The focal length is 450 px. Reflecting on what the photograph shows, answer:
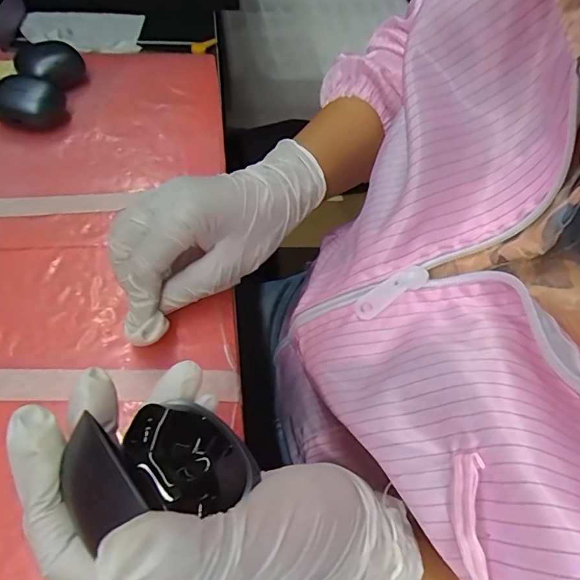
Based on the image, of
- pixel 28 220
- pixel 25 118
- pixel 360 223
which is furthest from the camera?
pixel 25 118

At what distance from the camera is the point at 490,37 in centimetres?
20.0

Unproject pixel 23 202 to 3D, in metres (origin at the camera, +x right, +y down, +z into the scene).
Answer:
(-0.199, -0.065, 0.330)

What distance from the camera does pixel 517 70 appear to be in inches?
7.91

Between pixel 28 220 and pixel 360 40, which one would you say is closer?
pixel 28 220

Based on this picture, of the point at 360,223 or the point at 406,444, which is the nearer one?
the point at 406,444

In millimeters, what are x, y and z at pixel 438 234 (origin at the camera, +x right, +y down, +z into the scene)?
(66, -25, 202)

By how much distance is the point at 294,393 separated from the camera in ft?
1.08

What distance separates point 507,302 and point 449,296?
2.3cm

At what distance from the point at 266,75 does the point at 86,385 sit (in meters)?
0.97

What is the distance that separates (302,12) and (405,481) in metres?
1.27

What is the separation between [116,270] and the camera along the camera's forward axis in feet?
0.87

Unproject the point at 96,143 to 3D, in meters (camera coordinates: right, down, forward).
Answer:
(-0.162, -0.122, 0.371)

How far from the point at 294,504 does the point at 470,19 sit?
211 mm

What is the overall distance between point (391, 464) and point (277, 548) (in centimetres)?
5.4

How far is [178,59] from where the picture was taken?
0.46 metres

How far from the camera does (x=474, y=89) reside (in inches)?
8.15

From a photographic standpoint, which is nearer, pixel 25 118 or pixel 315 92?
pixel 25 118

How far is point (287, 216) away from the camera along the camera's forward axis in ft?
0.93

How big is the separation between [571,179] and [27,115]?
0.38m

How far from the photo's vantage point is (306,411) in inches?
12.23

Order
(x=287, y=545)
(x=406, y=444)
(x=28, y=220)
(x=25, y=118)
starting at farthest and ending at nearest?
(x=25, y=118) > (x=28, y=220) > (x=406, y=444) > (x=287, y=545)

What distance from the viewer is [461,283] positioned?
7.29 inches
